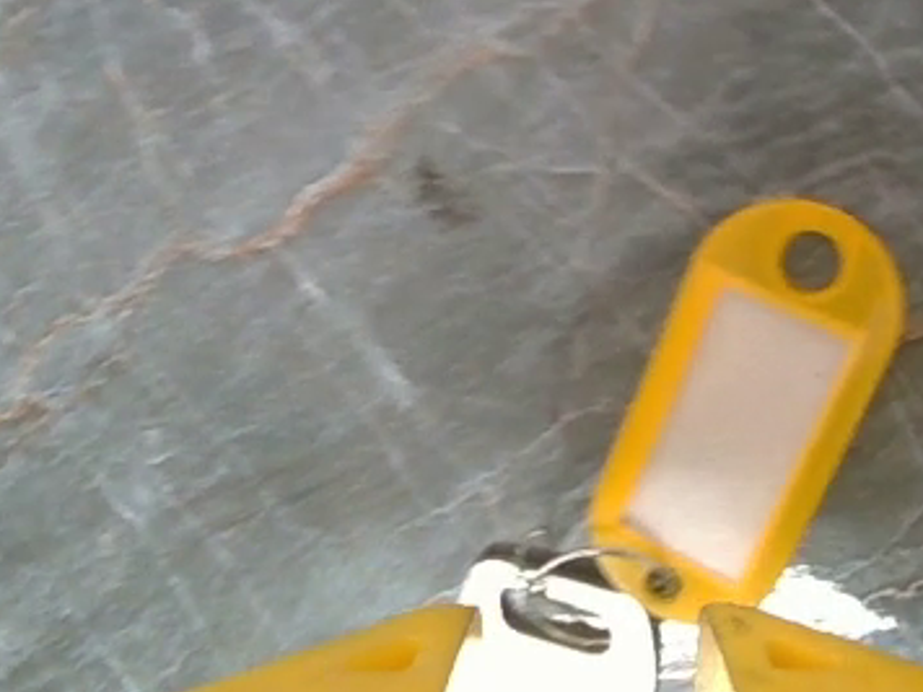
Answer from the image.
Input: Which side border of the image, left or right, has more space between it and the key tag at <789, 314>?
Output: Left
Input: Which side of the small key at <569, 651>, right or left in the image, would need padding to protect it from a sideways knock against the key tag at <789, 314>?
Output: Right
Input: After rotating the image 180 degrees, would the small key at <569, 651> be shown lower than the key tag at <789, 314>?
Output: No
